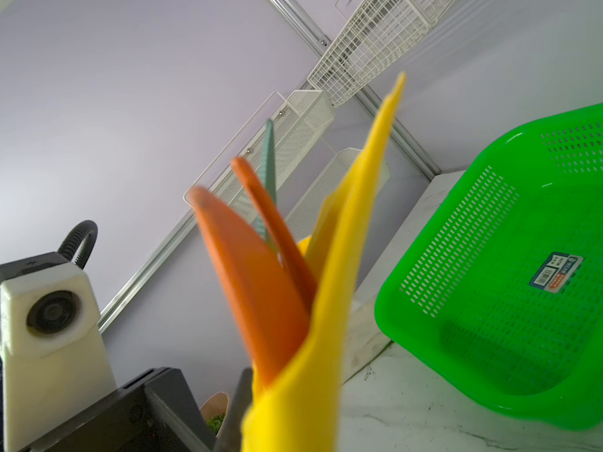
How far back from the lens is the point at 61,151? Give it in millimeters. 554
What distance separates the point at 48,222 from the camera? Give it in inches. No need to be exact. 22
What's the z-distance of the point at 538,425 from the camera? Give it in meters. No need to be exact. 0.34
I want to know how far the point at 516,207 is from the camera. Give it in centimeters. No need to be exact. 52
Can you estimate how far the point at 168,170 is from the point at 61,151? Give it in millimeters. 212
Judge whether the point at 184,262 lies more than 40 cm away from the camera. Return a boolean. true
